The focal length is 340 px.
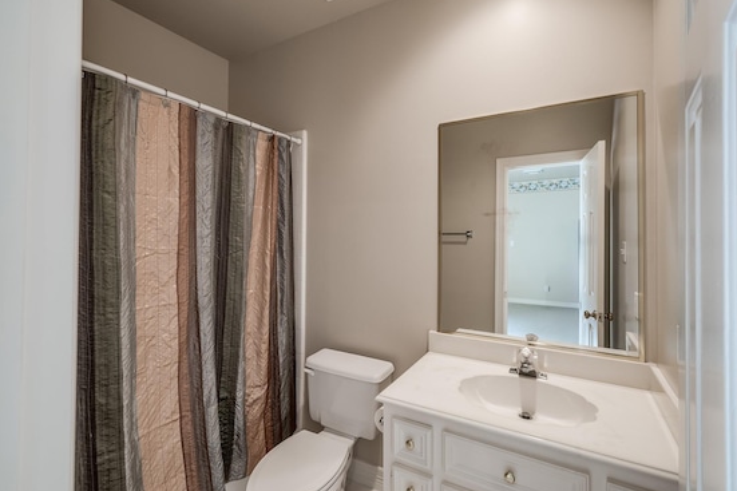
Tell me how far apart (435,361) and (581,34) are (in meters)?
1.46

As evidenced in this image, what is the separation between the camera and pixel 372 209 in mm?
1777

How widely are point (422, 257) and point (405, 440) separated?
0.78m

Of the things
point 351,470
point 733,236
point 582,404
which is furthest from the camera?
point 351,470

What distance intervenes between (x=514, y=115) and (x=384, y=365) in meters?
1.30

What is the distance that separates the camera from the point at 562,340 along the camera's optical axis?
52.3 inches

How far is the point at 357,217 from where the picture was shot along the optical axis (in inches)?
72.0

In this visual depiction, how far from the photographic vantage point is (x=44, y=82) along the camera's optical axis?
0.50 metres

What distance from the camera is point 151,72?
1947 millimetres

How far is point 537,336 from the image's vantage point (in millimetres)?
1367

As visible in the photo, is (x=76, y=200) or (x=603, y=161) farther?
(x=603, y=161)

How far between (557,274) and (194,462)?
1732mm

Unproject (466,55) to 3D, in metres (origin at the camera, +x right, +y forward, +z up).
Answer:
(0.45, 1.50, 0.88)

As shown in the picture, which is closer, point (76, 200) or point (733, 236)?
point (733, 236)

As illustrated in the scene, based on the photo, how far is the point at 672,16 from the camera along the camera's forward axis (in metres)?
0.91

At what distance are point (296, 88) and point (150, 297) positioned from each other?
1.41 m

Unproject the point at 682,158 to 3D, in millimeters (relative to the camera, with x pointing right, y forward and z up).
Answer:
(591, 603, 164)

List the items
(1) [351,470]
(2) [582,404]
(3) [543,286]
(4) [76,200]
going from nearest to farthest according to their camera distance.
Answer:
(4) [76,200]
(2) [582,404]
(3) [543,286]
(1) [351,470]

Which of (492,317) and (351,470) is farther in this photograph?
(351,470)

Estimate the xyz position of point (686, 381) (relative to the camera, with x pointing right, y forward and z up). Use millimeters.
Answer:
(543, 559, -231)

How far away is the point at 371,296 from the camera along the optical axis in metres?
1.80

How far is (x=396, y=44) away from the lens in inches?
66.5

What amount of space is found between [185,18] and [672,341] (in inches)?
104
